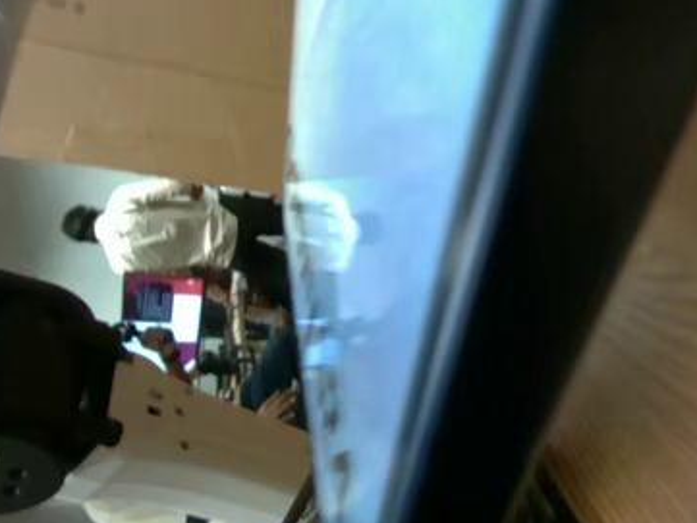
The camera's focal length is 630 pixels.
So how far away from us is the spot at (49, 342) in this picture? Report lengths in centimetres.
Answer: 30.7 centimetres
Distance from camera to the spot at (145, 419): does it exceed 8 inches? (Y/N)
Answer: Y
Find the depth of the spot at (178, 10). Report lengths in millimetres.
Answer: 807 millimetres
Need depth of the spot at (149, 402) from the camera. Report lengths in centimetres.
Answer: 33.4 centimetres
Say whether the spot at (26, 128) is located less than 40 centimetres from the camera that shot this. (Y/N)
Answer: N
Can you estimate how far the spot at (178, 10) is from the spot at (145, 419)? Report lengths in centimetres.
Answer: 63.5 centimetres
